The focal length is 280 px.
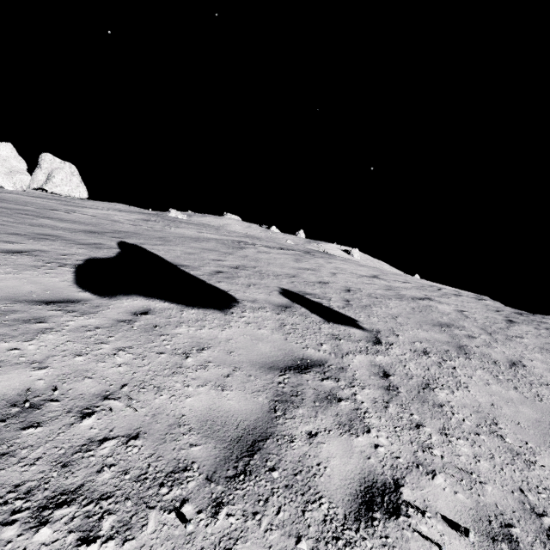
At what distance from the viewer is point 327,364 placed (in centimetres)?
431

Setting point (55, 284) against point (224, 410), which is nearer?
point (224, 410)

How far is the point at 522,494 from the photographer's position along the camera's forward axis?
2.64 m

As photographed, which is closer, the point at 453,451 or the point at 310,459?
the point at 310,459

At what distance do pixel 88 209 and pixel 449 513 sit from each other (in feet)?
70.8

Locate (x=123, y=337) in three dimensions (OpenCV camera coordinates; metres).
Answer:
(-2.11, 0.87, 3.83)

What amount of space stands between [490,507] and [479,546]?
1.62 ft

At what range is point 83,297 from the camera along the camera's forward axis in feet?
15.6

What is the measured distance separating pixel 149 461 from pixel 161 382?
3.27ft

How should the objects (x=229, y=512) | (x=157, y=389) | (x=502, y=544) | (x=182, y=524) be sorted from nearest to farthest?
(x=182, y=524) → (x=229, y=512) → (x=502, y=544) → (x=157, y=389)

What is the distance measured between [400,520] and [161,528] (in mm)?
1775

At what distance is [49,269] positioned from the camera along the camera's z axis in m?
5.68

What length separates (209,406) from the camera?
114 inches

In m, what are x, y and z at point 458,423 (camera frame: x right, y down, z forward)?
(2.36, 1.91, 3.54)

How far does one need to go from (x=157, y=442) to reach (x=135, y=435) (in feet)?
0.68

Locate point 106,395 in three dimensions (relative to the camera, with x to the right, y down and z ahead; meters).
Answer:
(-1.68, 1.21, 2.75)

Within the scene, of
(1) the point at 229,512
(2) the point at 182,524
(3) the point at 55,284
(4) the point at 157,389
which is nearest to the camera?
(2) the point at 182,524

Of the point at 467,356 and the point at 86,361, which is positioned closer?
the point at 86,361

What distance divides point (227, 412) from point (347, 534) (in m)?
1.43

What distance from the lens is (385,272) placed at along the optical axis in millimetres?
17688

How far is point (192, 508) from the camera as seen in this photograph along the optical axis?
192 cm

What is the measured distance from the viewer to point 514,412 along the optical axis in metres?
4.05

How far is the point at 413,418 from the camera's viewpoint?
3.44 metres
